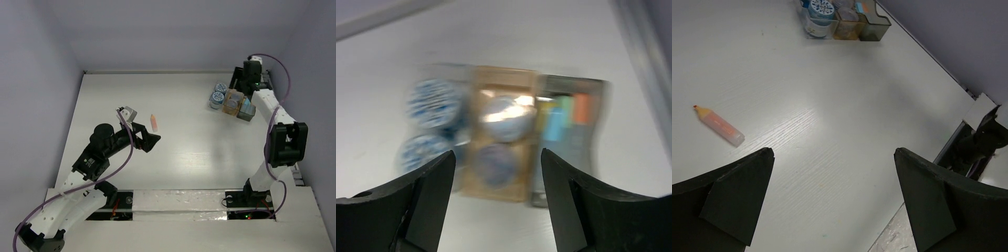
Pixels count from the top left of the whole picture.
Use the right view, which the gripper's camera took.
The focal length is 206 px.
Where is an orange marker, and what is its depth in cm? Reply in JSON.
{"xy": [719, 125], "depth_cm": 35.1}
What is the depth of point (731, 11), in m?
0.48
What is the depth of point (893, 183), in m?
0.43
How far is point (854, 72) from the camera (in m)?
0.54
